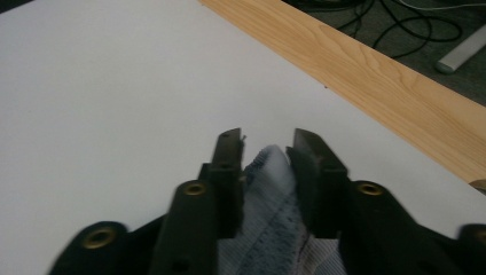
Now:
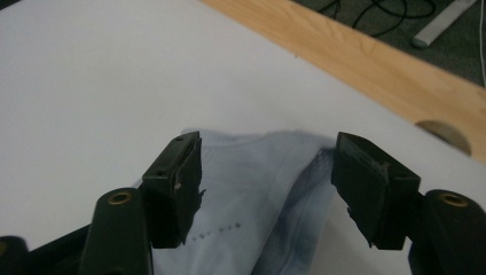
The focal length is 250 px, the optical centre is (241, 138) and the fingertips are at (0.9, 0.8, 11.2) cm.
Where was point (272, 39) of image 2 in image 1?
[296, 62]
